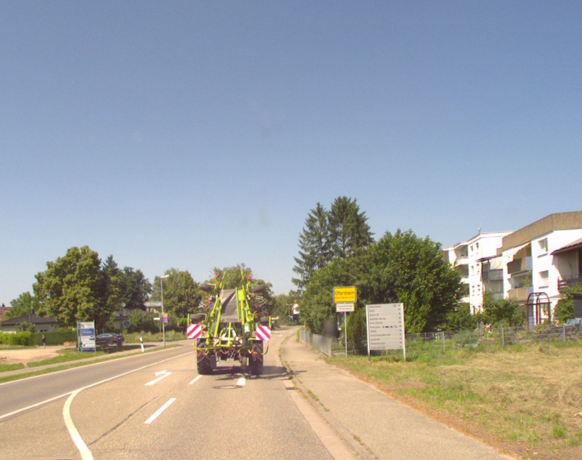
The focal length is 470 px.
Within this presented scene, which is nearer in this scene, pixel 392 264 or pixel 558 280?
pixel 392 264

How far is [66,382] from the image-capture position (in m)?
13.2

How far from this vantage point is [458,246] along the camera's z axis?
75375 millimetres

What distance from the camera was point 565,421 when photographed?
21.8 ft

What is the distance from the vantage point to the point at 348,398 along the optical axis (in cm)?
967

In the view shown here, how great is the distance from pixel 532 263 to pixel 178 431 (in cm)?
4542

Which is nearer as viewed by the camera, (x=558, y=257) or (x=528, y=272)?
(x=558, y=257)

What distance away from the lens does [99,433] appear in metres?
6.37

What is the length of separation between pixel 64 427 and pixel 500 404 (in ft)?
24.2

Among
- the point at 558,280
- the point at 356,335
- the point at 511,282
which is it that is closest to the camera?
the point at 356,335

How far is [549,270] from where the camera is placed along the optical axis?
4327 cm

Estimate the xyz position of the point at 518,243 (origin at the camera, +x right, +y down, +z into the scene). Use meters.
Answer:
(21.96, 1.75, 50.37)

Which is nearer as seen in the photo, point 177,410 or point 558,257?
point 177,410

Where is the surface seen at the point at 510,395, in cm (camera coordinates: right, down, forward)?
(420, 319, 929)

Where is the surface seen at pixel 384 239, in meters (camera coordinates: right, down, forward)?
(4.88, 0.67, 26.79)

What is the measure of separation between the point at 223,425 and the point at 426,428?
10.1 ft

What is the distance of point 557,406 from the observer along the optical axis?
7.89 metres

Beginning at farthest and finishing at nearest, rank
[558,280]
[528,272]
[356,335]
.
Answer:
1. [528,272]
2. [558,280]
3. [356,335]

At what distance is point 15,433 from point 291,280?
62398 millimetres

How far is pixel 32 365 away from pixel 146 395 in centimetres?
1999

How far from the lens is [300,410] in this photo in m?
8.78

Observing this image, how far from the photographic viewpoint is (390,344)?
61.4 ft

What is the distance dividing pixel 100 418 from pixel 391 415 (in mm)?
5060
